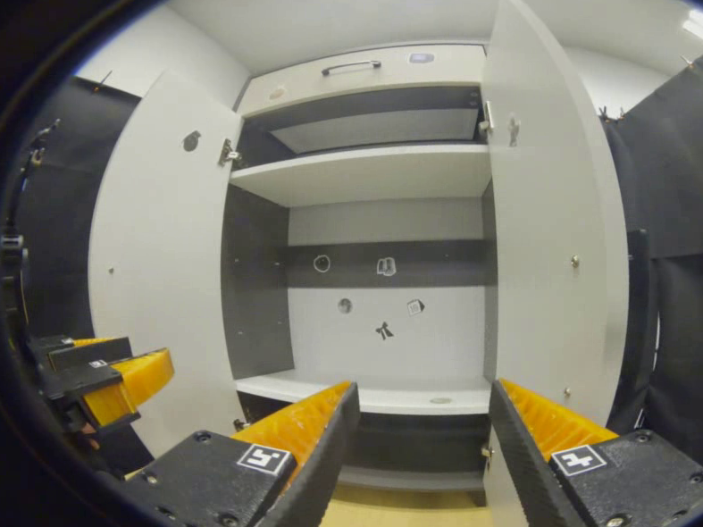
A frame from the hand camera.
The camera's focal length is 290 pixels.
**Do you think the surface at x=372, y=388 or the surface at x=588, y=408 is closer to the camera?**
The surface at x=588, y=408

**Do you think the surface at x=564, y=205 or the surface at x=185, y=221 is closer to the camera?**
The surface at x=564, y=205

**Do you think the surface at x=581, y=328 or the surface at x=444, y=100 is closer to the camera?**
The surface at x=581, y=328

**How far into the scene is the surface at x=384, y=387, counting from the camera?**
54.5 centimetres

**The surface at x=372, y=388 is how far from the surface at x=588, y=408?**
48.8 centimetres

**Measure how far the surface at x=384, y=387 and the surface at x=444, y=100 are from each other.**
66.2 centimetres

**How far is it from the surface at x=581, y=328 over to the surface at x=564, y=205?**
8.8 centimetres

